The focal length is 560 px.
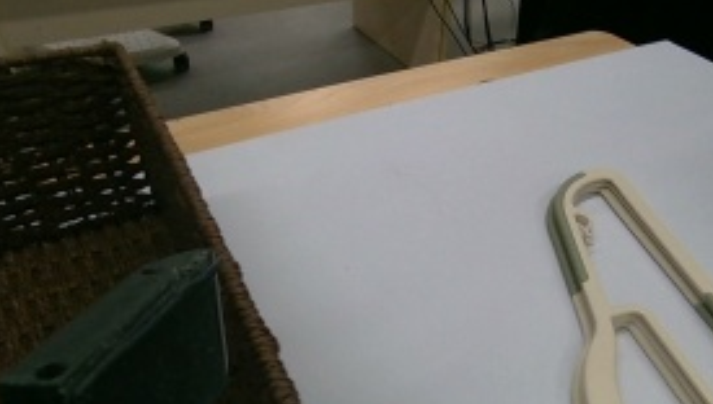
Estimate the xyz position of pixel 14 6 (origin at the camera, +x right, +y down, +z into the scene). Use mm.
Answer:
(-709, -406, 1281)

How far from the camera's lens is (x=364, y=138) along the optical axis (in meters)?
0.49

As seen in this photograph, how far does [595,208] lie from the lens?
409 millimetres

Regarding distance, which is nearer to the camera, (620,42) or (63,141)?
(63,141)

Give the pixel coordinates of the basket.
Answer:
(22,190)

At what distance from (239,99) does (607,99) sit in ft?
4.62

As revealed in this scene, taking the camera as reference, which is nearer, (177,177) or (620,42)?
(177,177)

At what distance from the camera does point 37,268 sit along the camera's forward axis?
358mm

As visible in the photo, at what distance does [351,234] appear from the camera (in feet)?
1.27

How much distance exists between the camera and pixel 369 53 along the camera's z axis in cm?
208.3

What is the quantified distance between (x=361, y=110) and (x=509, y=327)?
30.3 centimetres

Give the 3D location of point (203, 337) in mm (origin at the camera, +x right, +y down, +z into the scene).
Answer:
(-23, 21, 88)

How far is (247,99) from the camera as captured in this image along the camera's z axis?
1795mm

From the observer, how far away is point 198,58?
2027 millimetres

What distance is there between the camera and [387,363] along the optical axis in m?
0.30

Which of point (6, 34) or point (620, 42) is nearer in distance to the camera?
point (620, 42)

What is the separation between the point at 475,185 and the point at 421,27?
5.098 feet

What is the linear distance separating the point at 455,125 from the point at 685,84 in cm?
28.2
